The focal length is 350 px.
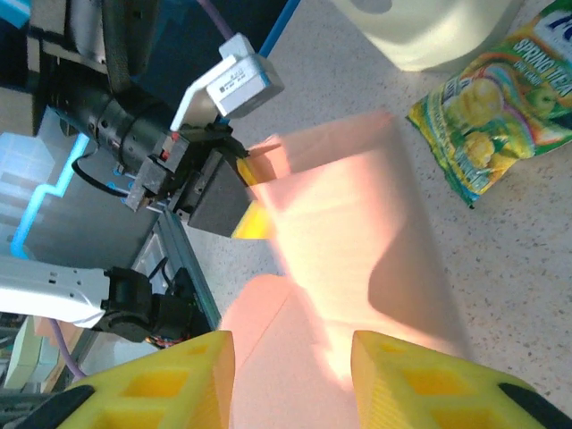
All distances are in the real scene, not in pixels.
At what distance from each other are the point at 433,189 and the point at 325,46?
0.318m

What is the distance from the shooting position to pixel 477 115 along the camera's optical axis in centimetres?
27.7

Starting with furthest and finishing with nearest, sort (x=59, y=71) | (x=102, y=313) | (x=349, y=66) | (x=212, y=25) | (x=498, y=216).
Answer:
(x=212, y=25) → (x=349, y=66) → (x=102, y=313) → (x=498, y=216) → (x=59, y=71)

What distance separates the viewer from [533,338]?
23.9cm

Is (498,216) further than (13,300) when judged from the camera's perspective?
No

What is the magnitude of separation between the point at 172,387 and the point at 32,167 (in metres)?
0.720

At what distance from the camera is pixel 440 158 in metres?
0.317

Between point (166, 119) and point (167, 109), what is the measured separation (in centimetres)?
1.4

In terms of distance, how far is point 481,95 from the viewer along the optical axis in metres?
0.283

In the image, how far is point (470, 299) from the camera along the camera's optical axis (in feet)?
0.901

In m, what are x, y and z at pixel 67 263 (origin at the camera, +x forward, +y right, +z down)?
(0.751, -0.476, 0.098)

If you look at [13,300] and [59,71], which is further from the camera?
[13,300]

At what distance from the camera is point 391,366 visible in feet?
0.227

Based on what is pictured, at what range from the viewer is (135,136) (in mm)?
249

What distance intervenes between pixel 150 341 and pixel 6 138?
1.409ft

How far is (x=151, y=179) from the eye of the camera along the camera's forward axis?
0.226m

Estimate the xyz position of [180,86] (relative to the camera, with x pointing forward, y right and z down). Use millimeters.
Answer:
(681, -208, -258)
